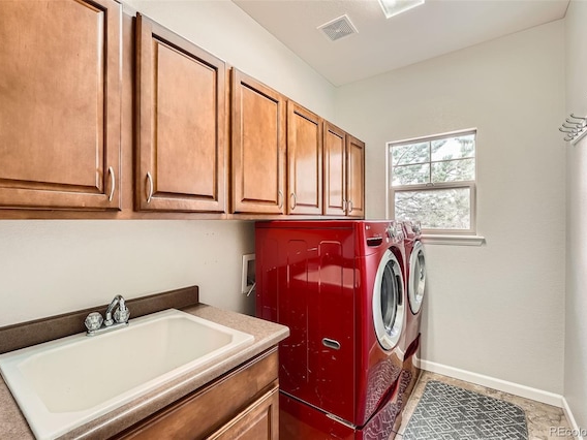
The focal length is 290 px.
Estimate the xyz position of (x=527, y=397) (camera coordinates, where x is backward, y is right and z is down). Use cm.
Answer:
(-228, 182, 138)

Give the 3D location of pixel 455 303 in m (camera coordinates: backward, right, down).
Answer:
(-2.54, 1.41, 0.73)

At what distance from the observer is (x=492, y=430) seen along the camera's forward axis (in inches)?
76.0

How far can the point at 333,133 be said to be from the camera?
2318 mm

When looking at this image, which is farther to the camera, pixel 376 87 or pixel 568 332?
pixel 376 87

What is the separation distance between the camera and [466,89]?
8.24ft

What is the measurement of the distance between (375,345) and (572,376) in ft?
5.16

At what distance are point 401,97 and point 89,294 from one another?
2.93 meters

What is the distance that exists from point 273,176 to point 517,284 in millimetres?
2145

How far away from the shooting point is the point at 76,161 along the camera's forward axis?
86 cm

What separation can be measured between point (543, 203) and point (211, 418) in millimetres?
2637

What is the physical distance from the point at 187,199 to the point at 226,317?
0.62m

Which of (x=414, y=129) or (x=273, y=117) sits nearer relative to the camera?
(x=273, y=117)

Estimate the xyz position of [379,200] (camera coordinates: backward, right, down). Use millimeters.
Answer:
(-2933, 871, -195)

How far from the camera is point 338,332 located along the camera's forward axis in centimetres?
145

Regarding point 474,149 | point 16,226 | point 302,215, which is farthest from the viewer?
point 474,149

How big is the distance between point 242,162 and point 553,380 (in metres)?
2.78

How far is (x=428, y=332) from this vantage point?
104 inches

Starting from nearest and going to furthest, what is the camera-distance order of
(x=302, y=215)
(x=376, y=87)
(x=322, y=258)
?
(x=322, y=258), (x=302, y=215), (x=376, y=87)

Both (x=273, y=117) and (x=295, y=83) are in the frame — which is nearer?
(x=273, y=117)

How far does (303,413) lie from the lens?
157 centimetres

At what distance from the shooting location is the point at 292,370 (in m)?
1.62

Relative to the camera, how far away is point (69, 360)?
1031 millimetres
